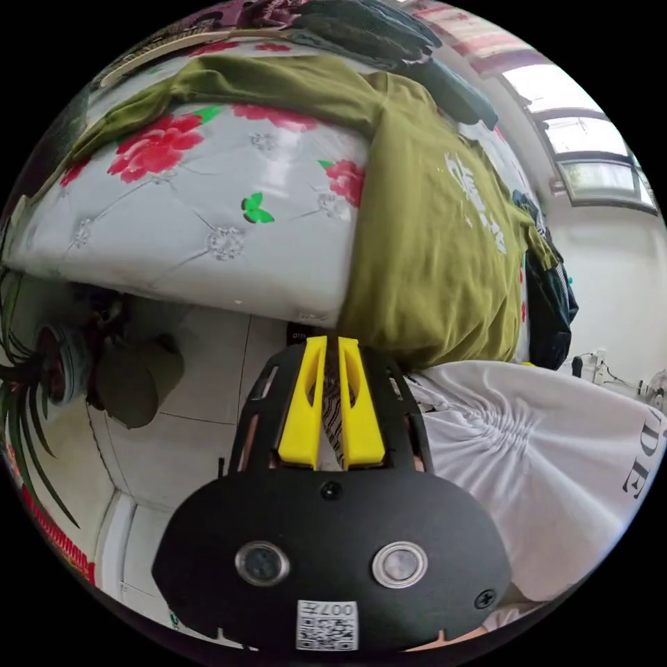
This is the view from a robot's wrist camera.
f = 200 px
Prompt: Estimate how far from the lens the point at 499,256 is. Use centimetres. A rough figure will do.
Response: 39 cm from the camera.

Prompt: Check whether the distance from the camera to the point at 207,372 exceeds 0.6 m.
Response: Yes

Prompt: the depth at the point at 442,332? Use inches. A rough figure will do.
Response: The point at 442,332 sits about 12 in away.

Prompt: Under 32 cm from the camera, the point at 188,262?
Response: Yes

